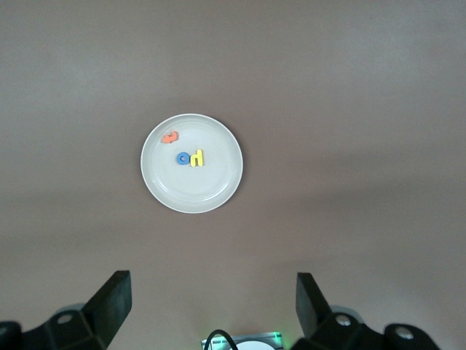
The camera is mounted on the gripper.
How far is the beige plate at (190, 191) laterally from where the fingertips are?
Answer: left: 77 mm
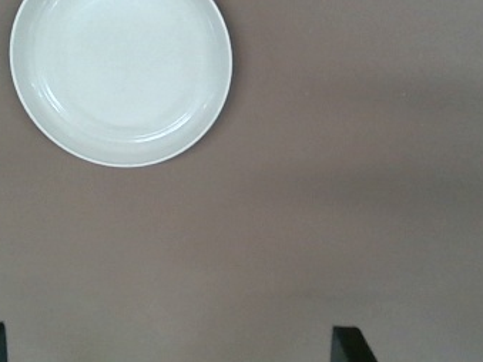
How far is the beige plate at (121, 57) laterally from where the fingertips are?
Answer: left: 67 mm
